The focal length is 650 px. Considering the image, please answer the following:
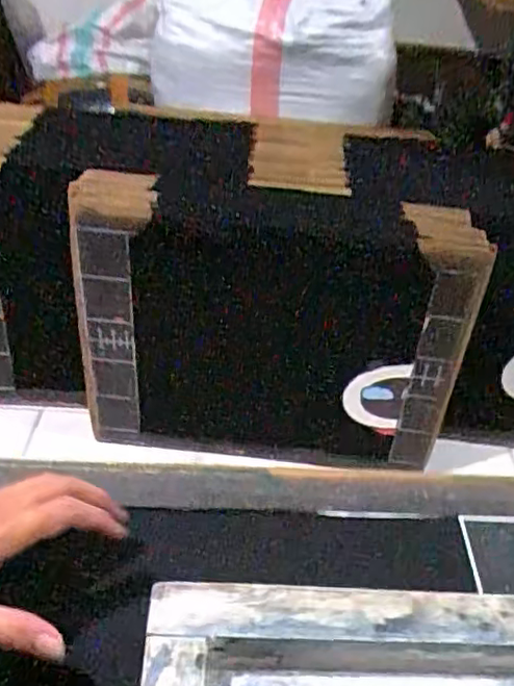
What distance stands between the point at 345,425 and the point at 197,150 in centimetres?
71.8

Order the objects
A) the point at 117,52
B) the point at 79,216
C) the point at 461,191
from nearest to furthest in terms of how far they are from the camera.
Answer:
1. the point at 79,216
2. the point at 461,191
3. the point at 117,52

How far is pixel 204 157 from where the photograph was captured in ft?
4.91

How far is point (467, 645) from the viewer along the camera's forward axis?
0.39 metres

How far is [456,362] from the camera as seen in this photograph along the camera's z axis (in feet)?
4.43

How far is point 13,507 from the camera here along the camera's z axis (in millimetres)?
415

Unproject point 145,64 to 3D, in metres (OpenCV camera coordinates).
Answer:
(-0.314, -0.781, 1.911)

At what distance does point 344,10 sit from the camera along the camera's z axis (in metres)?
1.44

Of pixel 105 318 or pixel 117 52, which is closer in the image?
pixel 105 318

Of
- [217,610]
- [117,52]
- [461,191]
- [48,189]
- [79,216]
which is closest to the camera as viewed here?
[217,610]

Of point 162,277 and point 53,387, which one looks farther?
point 53,387

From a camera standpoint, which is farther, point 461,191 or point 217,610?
point 461,191

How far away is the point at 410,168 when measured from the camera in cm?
149.3

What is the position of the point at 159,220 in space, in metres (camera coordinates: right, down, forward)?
(-0.186, -0.233, 1.272)

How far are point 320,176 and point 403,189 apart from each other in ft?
1.08

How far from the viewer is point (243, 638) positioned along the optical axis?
1.252ft

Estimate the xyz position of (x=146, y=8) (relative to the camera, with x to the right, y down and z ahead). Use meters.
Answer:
(-0.287, -0.866, 1.780)

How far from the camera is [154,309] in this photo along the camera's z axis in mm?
1375

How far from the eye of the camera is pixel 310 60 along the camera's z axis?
1523 mm

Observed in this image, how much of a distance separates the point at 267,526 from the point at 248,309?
923 mm

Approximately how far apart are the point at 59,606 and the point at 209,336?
1026mm

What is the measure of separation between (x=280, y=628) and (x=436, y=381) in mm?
1078

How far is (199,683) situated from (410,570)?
0.713 ft
